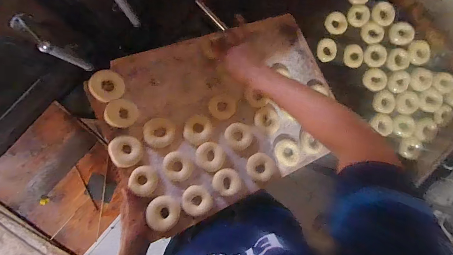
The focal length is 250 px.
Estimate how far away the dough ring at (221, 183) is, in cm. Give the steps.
Opposite edges: (211, 182), (241, 182)
Real size ~ 7.3 cm
Apparent size = 241 - 211 = 30 px
Distance = focal length * real size / apparent size = 250 * 7.3 / 30 = 60.8 cm
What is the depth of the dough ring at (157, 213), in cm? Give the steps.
Opposite edges: (163, 195), (163, 232)
Real size ~ 8.3 cm
Apparent size = 232 - 195 = 37 px
Distance = focal length * real size / apparent size = 250 * 8.3 / 37 = 56.1 cm
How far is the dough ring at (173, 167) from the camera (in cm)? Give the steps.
Opposite edges: (162, 166), (193, 167)
Real size ~ 7.2 cm
Apparent size = sqrt((193 - 162)**2 + (167 - 166)**2) = 31 px
Distance = focal length * real size / apparent size = 250 * 7.2 / 31 = 58.1 cm
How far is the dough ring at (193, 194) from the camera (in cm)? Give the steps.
Opposite edges: (196, 185), (196, 216)
Real size ~ 7.4 cm
Apparent size = 216 - 185 = 31 px
Distance = focal length * real size / apparent size = 250 * 7.4 / 31 = 59.7 cm
